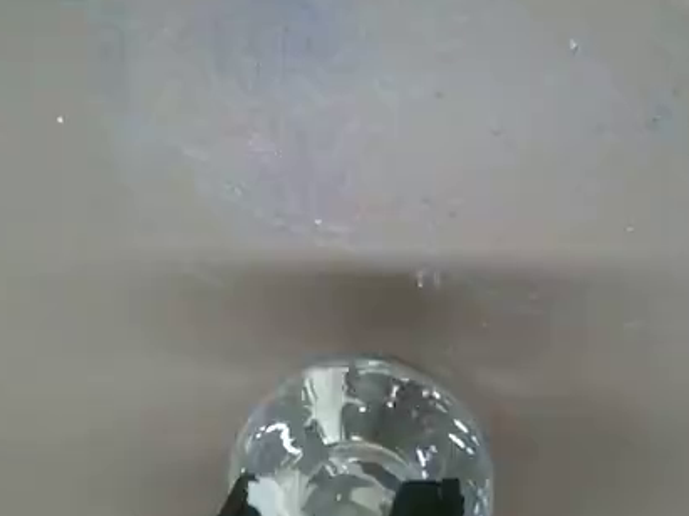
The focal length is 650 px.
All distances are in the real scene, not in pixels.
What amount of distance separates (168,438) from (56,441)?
42mm

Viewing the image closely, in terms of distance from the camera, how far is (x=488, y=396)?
22.5 centimetres

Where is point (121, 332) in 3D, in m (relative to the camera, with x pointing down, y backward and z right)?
(0.027, -0.233, -0.079)

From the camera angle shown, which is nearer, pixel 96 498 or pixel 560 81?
pixel 560 81

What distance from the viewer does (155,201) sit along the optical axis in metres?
0.23

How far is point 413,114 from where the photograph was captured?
220mm

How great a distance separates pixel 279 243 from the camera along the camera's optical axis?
226mm

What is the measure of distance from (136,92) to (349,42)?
7.3cm

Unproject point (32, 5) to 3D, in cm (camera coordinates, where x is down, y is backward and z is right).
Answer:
(-8.3, -22.6, -10.2)

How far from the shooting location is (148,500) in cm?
23.8

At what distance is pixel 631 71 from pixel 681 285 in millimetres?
75

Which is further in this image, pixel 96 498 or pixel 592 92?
pixel 96 498

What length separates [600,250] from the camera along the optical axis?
21.8 centimetres

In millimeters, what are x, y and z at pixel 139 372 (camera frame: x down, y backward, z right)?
(41, -234, -73)

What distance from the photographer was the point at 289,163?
0.22 meters

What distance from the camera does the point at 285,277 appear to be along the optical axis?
0.746 feet

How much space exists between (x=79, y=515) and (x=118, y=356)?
0.06 metres

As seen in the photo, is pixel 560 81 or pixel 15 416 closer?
pixel 560 81

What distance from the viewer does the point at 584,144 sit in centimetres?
21.6

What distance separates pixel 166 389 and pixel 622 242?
0.552 ft

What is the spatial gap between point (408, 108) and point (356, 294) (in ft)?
0.21
